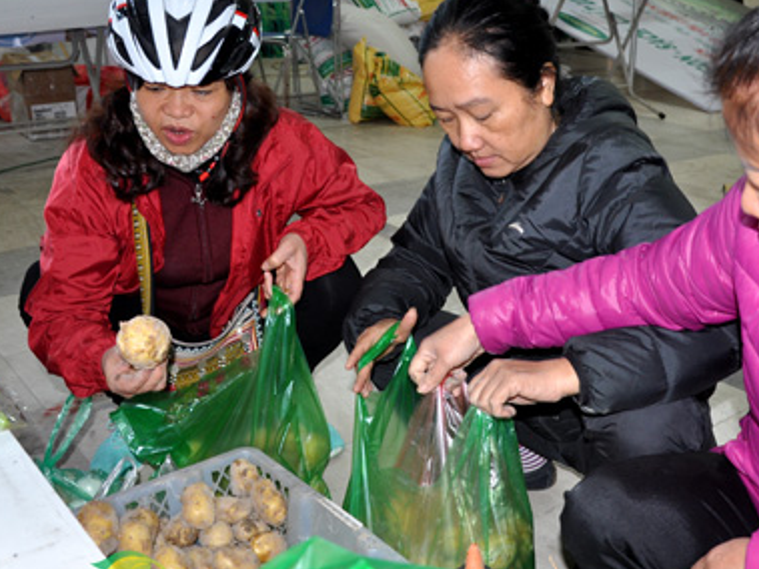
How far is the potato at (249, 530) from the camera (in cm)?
135.3
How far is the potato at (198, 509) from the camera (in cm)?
134.3
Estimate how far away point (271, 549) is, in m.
1.347
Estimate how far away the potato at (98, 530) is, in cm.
127.3
